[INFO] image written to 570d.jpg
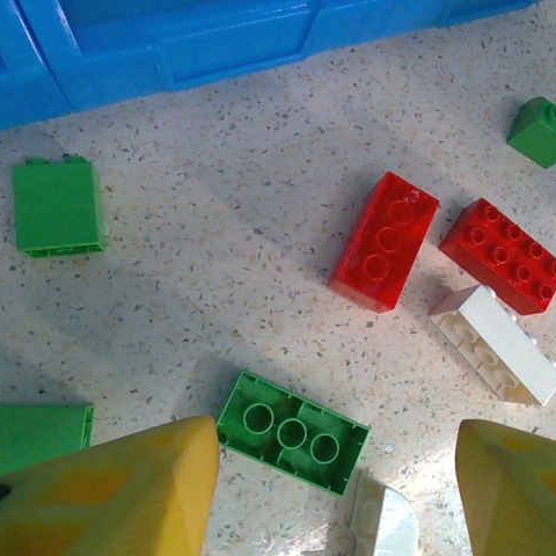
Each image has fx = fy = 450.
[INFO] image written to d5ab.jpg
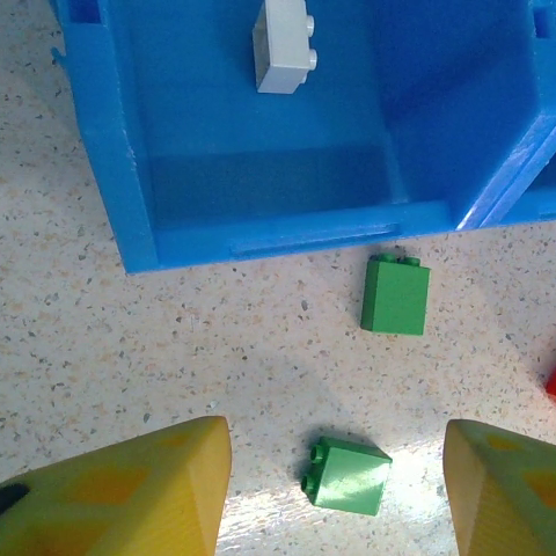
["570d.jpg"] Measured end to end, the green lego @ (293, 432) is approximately 0.063 m.
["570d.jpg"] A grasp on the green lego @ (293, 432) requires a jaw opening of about 0.030 m.
